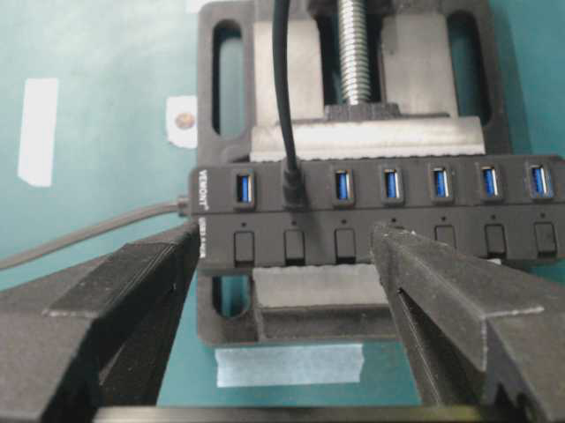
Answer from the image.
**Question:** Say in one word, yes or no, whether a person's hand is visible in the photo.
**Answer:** No

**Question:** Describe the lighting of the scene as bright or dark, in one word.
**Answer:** Bright

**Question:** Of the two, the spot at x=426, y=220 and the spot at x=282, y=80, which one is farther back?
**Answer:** spot at x=426, y=220

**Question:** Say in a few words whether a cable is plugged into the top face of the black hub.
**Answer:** Yes, a black cable is.

